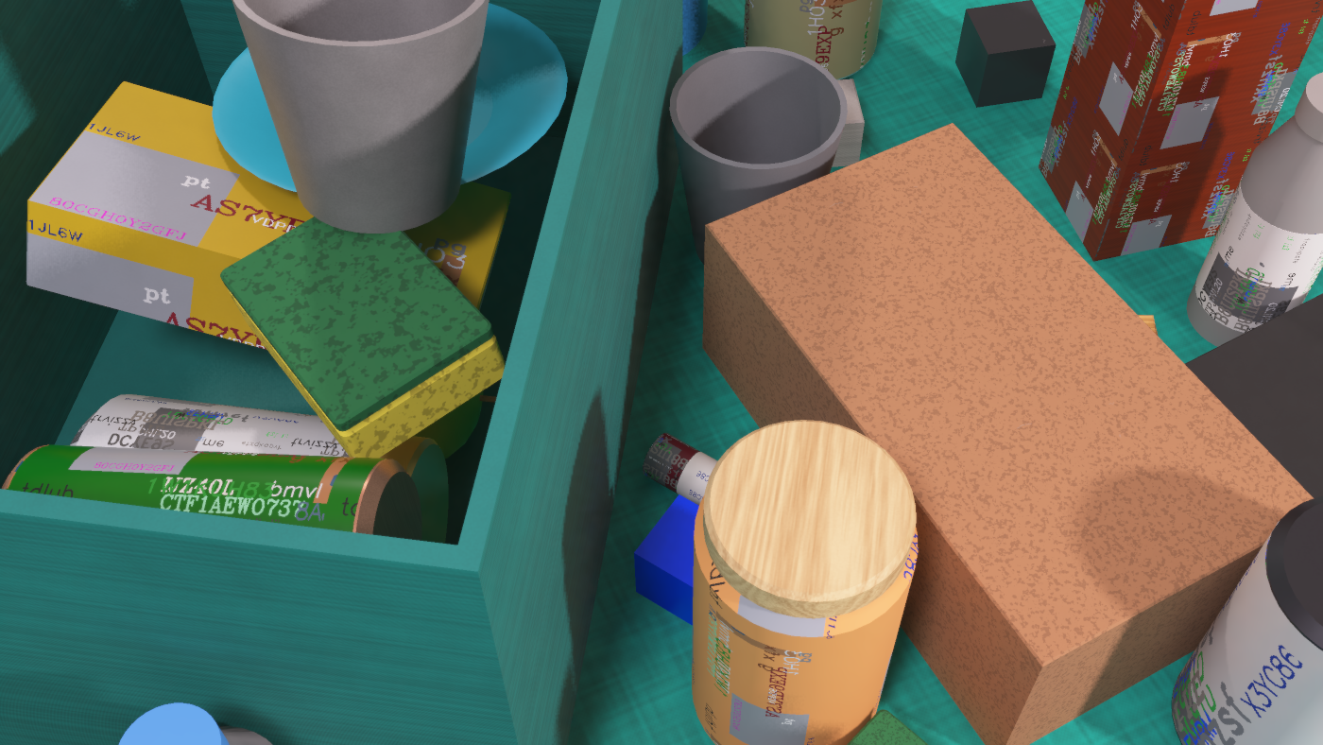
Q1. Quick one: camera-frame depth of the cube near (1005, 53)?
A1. Approximately 743 millimeters.

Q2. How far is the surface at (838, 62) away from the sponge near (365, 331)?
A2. Approximately 368 millimeters.

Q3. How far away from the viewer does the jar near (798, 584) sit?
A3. Approximately 439 millimeters.

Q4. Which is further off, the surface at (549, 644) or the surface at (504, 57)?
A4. The surface at (504, 57).

